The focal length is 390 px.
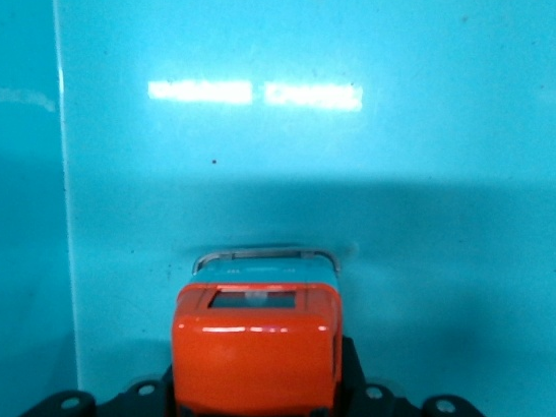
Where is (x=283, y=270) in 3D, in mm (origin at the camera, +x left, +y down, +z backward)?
(-2, 20, -129)

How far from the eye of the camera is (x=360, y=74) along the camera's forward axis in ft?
0.46

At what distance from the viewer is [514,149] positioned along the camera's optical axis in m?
0.14

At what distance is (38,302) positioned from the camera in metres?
0.15

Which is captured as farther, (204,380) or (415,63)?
(415,63)

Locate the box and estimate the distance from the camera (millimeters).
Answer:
[379,154], 144 millimeters

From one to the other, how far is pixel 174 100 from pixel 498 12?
0.12m

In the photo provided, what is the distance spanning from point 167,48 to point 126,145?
0.04m

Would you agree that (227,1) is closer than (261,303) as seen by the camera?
No

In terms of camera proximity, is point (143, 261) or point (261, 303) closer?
point (261, 303)

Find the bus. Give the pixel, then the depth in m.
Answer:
(255, 352), 0.103 m

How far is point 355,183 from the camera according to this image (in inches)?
5.78

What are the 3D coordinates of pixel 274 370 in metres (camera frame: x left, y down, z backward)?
(0.001, 0.043, -0.103)

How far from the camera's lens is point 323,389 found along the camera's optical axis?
0.339ft

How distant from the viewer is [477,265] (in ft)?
0.48

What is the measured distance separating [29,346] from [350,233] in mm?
123

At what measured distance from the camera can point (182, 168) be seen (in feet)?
0.50

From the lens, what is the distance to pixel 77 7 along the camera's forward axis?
146 millimetres
